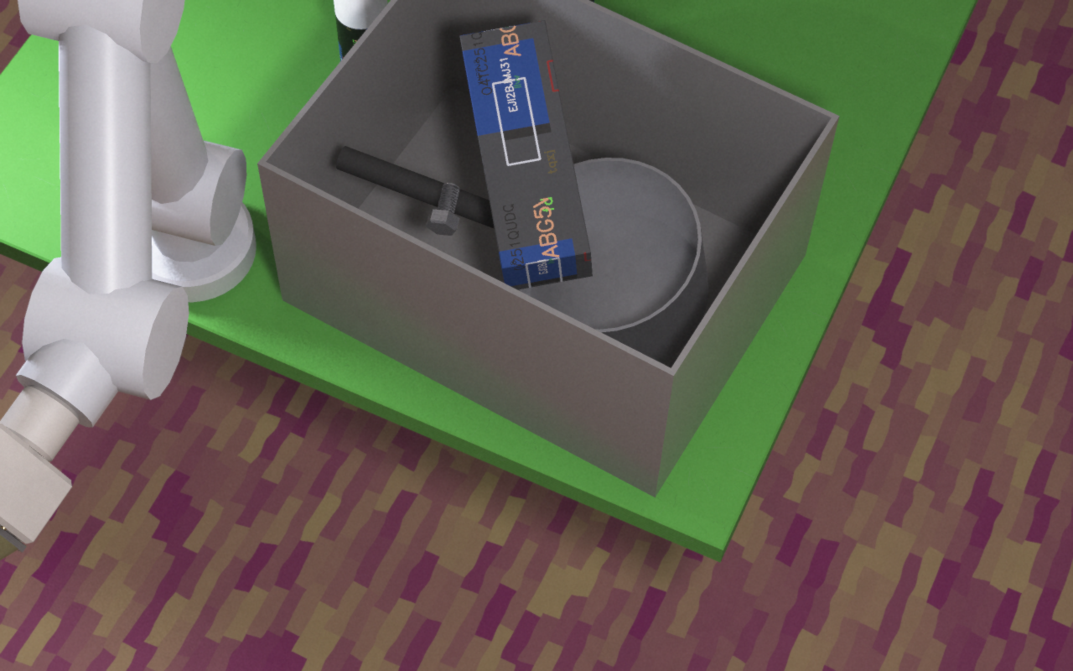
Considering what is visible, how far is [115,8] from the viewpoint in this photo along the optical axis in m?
1.448

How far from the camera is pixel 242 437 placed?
254.9 centimetres

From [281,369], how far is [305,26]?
1.297ft

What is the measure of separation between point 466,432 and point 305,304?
0.197 m

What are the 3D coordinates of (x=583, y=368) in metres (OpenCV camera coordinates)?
(0.039, 0.027, 1.625)

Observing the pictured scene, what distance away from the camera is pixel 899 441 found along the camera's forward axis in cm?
256.1

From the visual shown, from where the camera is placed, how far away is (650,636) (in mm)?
2417

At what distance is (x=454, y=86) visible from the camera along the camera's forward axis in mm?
1966

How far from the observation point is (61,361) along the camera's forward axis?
1.466 meters

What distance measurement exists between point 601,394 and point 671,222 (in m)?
0.210

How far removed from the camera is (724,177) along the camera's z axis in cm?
183.9

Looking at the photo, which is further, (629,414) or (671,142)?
(671,142)

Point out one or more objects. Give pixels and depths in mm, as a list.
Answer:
- box (526, 156): 1650 mm
- pot (624, 244): 1781 mm

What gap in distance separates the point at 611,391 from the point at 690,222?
18.7 centimetres

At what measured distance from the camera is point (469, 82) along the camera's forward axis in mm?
1674

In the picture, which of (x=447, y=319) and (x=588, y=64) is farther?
(x=588, y=64)

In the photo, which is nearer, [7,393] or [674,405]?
[674,405]

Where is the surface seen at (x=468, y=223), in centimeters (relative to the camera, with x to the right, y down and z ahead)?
(-6.6, -10.8, 188.5)
